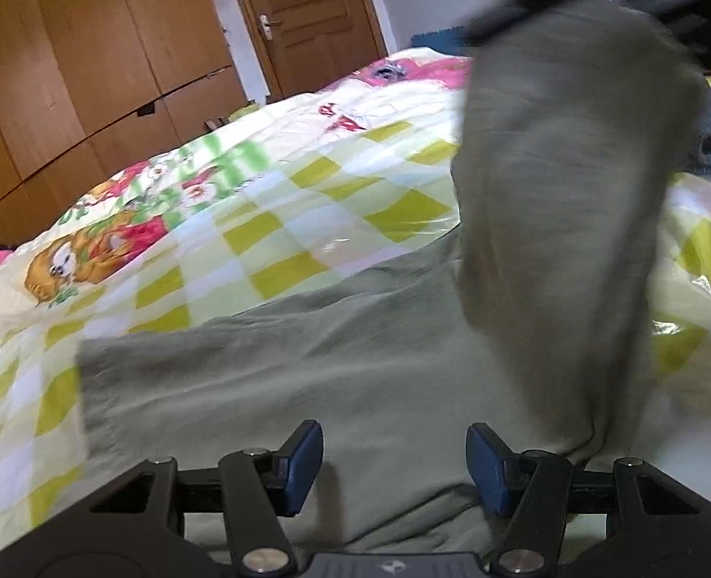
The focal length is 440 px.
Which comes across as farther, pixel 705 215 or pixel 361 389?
pixel 705 215

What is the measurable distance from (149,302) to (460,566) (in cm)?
38.0

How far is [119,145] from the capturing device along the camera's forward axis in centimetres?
185.6

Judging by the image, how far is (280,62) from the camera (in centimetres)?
253.9

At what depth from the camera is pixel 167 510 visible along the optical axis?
0.229 feet

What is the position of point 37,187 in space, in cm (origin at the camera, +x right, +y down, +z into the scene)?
(-159.8, -54.2, 171.4)

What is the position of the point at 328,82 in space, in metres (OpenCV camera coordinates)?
(-0.202, -1.404, 2.727)

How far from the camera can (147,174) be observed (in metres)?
0.920

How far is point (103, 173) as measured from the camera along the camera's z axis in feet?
6.121

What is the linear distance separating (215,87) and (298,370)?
2.184 metres

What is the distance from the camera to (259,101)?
7.437 ft

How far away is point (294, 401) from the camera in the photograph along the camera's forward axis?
0.189 metres

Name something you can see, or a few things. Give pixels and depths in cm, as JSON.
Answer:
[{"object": "glossy bedspread", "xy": [366, 240], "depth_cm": 34.2}]

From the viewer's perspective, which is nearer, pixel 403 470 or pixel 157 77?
pixel 403 470

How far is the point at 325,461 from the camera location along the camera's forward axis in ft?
0.537

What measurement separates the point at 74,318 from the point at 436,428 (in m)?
0.411

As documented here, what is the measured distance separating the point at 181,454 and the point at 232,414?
0.099ft

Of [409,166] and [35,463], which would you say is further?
[409,166]
